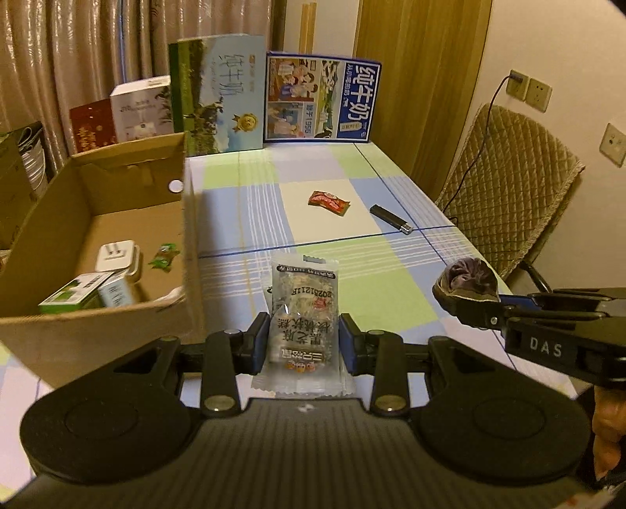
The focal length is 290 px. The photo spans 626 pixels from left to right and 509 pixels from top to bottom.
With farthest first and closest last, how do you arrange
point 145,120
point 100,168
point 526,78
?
point 526,78, point 145,120, point 100,168

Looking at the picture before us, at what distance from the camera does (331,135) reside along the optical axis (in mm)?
711

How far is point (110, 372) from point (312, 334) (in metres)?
0.098

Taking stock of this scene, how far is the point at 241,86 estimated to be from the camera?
0.541 metres

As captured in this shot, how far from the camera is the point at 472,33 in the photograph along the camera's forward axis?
2.154ft

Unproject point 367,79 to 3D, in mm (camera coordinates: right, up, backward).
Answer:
(153, 411, -619)

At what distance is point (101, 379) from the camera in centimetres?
5.8

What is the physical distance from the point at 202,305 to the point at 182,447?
312 mm

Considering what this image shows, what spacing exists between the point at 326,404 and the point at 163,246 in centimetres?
39.8

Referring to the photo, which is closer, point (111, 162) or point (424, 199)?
point (111, 162)

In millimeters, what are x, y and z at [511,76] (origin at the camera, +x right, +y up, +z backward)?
(659, 549, -636)

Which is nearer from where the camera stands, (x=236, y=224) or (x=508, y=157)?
(x=236, y=224)

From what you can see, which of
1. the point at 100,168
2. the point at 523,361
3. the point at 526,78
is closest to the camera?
the point at 523,361

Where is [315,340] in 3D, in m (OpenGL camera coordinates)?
(0.005, -0.046, -0.140)

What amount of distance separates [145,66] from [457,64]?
4.501 ft

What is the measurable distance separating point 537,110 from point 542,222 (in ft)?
1.151

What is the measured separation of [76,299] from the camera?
0.224 metres

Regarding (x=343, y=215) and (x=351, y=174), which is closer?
(x=343, y=215)

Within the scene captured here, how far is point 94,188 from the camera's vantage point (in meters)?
0.404

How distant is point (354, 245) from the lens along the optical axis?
1.450ft

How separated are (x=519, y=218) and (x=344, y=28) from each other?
2.487 feet

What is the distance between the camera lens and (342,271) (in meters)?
0.400

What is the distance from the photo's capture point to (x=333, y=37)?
742mm
